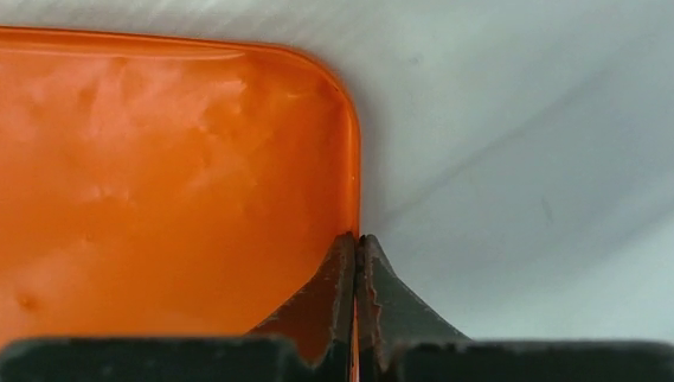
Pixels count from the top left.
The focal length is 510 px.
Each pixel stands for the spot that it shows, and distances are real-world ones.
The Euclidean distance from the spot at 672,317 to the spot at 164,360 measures nineteen centimetres.
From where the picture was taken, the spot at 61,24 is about thirteen centimetres away.
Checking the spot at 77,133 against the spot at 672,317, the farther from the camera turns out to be the spot at 672,317.
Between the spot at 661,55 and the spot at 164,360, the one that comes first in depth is the spot at 164,360.
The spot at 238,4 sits thirteen centimetres from the camera.
